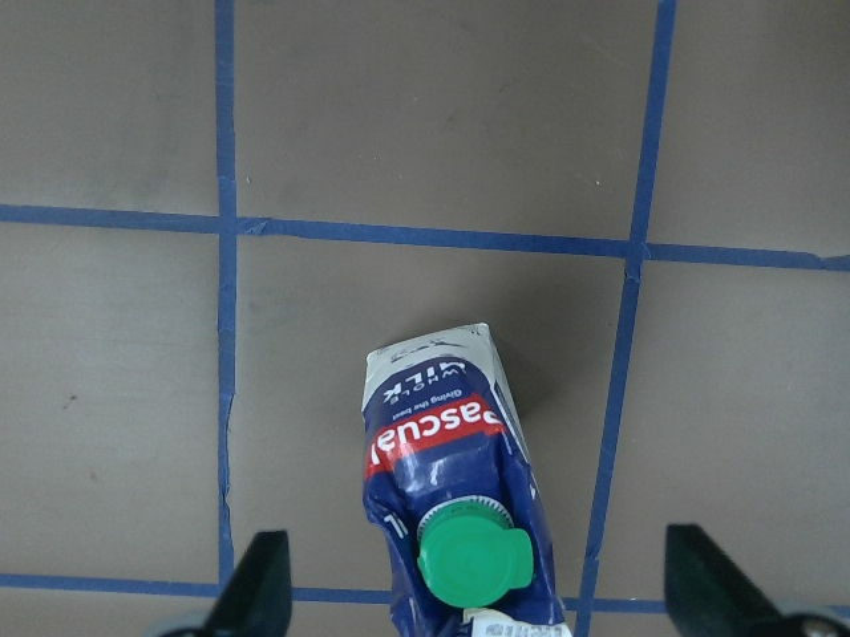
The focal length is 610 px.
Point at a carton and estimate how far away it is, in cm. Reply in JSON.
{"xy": [438, 424], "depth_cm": 21.0}
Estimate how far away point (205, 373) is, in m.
0.37
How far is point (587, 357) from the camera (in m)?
0.38
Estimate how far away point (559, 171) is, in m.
0.35
